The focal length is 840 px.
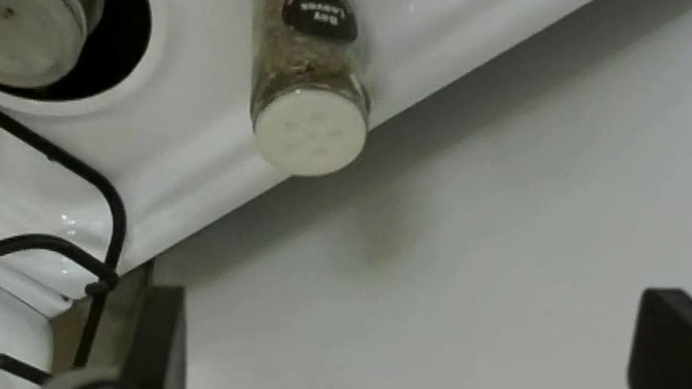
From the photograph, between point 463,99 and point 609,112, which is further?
point 463,99

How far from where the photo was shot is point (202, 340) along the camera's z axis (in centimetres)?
47.1

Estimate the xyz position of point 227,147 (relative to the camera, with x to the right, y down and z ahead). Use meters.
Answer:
(-0.059, -0.023, 0.409)

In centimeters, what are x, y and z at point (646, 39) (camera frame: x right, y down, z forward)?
(12.9, -6.7, 38.4)

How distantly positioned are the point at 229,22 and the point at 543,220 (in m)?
0.163

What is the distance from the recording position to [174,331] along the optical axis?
0.134 m

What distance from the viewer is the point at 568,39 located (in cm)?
40.1

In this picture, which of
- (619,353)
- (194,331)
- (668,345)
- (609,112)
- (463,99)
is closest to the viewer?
(668,345)

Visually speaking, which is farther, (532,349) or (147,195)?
(147,195)

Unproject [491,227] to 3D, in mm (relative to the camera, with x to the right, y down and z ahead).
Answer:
(66, 16, 394)

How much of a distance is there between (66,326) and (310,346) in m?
0.145

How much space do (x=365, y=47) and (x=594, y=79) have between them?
10.4cm

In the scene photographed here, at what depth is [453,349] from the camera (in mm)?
380

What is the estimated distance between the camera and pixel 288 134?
29.3cm

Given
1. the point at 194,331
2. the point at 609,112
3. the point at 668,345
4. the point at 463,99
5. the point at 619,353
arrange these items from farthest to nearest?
the point at 194,331
the point at 463,99
the point at 609,112
the point at 619,353
the point at 668,345

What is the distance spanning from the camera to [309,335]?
0.430 metres

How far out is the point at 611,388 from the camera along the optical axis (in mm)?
334

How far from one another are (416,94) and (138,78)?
0.126 m

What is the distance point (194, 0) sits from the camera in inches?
14.06

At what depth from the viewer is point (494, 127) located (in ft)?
1.355

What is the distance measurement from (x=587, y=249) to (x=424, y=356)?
0.280ft

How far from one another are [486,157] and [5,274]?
0.261 metres
